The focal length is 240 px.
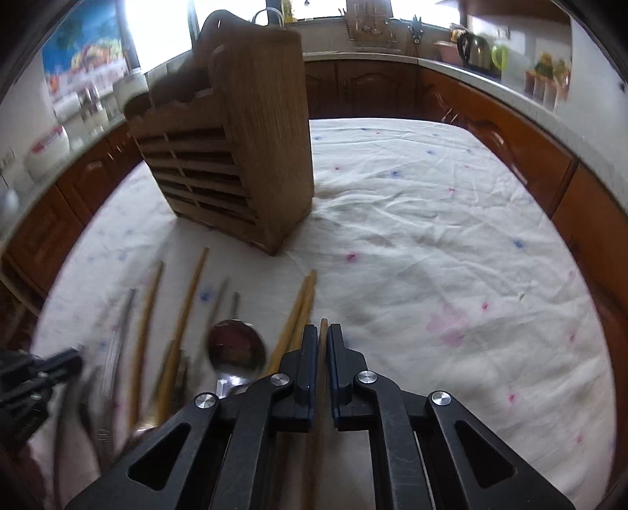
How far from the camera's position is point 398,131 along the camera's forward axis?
294 millimetres

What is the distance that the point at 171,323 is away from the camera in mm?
143

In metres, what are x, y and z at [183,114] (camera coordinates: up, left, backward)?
(0.089, 0.078, -0.102)

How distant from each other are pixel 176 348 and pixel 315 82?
3.769 ft

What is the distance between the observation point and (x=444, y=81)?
0.51m

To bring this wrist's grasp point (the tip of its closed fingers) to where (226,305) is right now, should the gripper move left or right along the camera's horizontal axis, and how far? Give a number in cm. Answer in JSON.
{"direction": "left", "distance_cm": 6.1}

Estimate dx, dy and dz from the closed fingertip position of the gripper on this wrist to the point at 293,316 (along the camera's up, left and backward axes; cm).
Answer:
(0.9, 1.6, -0.9)

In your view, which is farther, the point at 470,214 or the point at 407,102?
the point at 407,102

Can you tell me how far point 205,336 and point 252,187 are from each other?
0.10 metres

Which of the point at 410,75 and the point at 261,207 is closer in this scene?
the point at 261,207

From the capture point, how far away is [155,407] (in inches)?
4.12

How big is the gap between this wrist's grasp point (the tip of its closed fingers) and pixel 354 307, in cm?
2.6

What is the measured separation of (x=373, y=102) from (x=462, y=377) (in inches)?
45.54

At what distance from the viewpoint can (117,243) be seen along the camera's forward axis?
209 millimetres

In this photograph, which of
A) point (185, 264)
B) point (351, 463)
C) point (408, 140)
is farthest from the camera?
point (408, 140)

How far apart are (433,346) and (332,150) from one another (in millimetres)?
238

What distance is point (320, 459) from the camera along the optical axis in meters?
0.09

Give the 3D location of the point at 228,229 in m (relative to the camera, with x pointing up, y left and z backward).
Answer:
(0.031, 0.071, -0.180)

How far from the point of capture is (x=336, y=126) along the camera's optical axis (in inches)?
12.44

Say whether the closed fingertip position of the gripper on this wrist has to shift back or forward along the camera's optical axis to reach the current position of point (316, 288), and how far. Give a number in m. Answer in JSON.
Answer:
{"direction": "forward", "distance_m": 0.021}

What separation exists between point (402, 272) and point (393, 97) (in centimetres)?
109.3

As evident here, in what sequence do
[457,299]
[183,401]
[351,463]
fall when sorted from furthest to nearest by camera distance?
[457,299] → [183,401] → [351,463]

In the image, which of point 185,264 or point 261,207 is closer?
point 261,207

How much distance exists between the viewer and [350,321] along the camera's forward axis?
0.441 ft

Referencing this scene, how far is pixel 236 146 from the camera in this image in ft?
0.35

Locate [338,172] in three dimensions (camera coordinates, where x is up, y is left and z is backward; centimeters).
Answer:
(9.7, -2.0, -22.9)

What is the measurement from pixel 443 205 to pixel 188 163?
20.6cm
